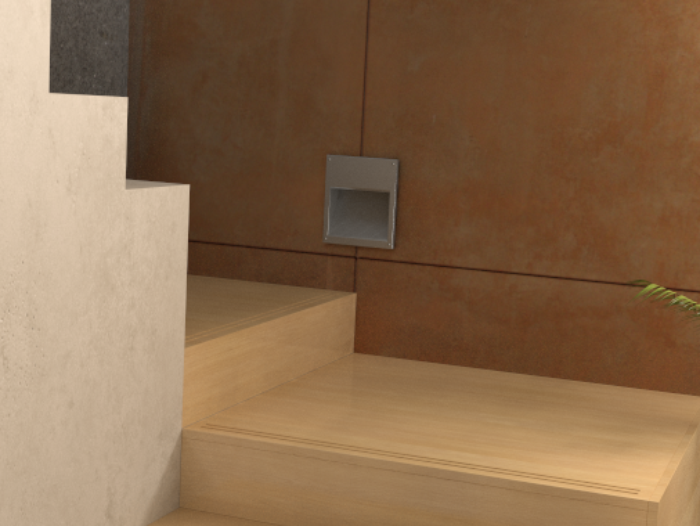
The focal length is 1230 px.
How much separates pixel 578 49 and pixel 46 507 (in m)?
1.87

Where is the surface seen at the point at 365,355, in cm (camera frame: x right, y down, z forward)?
(5, 27, 363)

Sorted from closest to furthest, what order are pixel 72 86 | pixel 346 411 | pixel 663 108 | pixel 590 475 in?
pixel 590 475 → pixel 346 411 → pixel 663 108 → pixel 72 86

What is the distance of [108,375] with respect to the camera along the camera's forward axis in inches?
96.5

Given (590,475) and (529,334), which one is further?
(529,334)

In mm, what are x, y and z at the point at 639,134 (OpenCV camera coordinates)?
(783, -346, 3273)

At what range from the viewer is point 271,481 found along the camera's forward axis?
2667mm

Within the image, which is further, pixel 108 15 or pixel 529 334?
pixel 108 15

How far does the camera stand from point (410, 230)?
3553 mm

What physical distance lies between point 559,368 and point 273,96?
1168 millimetres

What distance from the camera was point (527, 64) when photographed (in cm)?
337

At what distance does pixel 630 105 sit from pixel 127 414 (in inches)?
62.8

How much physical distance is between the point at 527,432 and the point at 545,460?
0.22 m

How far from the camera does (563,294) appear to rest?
3.40 m

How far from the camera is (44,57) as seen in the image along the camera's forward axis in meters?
2.17

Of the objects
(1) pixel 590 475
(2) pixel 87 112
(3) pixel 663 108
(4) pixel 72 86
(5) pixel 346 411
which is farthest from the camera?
(4) pixel 72 86

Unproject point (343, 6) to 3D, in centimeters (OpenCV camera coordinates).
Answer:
(-2, -74, 356)

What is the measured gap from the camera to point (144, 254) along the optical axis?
2.53 meters

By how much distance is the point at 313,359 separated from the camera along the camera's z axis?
11.1ft

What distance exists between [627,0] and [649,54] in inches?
6.2

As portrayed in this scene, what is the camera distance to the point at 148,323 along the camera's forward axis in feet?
8.43

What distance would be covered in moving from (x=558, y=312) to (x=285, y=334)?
778 millimetres
